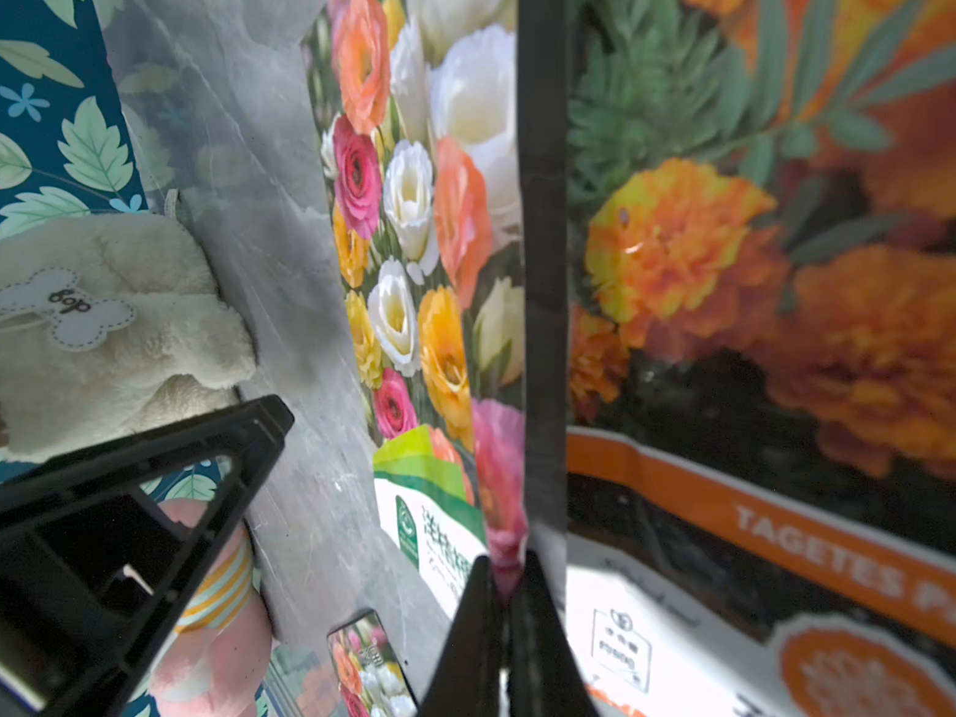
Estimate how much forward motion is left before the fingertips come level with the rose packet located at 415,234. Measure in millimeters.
46 mm.
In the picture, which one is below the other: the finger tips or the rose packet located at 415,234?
The finger tips.
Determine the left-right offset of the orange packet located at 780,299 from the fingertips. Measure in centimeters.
Right by 3.9 cm.
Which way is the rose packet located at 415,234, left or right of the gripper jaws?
Left.
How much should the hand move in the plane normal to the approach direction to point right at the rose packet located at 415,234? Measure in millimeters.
Left by 24 mm, up by 63 mm.
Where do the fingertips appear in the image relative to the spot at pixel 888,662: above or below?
Above.
